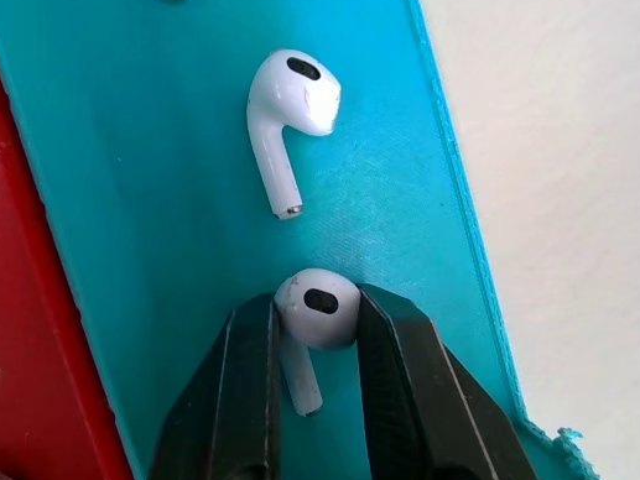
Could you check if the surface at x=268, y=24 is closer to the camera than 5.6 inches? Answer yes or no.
Yes
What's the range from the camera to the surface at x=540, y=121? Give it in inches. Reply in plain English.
4.8 inches, roughly.
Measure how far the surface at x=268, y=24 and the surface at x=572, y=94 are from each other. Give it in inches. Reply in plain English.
That's roughly 2.9 inches.
